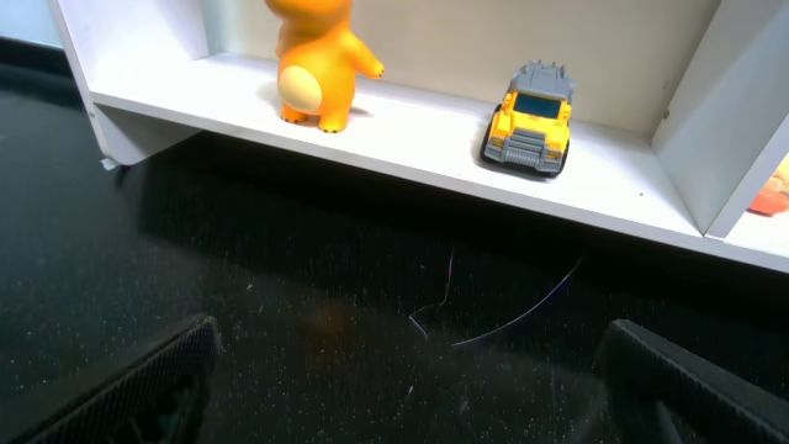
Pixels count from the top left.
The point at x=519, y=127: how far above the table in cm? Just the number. 12.9
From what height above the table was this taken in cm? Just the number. 22.7
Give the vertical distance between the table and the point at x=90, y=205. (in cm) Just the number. 0.0
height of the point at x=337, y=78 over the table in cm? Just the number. 13.7
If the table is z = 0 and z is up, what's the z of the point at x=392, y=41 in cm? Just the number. 13.9
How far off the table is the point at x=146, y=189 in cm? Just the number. 0.0
